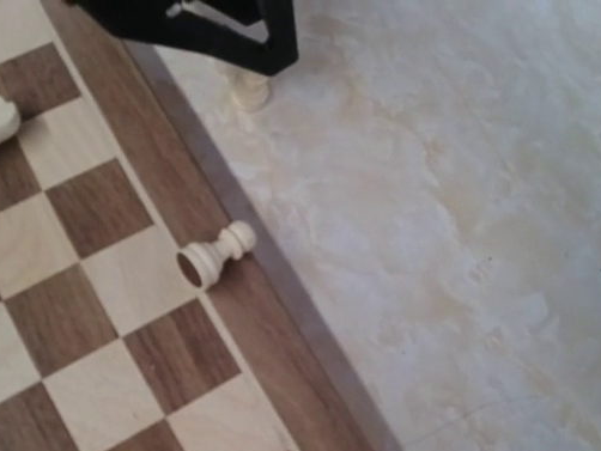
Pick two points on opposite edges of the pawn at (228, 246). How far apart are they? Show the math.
Physical size ≈ 2.9 cm
Edge pixels: (184, 275), (253, 230)
Apparent size = √((253 − 184)² + (275 − 230)²) = 82 px
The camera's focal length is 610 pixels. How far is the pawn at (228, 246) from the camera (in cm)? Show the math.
Depth = focal length × physical size ÷ apparent size = 610 × 2.9 ÷ 82 = 21.6 cm
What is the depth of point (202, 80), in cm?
26.6
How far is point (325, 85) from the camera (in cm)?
27.7
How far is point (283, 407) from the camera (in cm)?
20.5
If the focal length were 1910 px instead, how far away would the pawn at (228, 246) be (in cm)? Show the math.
Depth = focal length × physical size ÷ apparent size = 1910 × 2.9 ÷ 82 = 67.5 cm
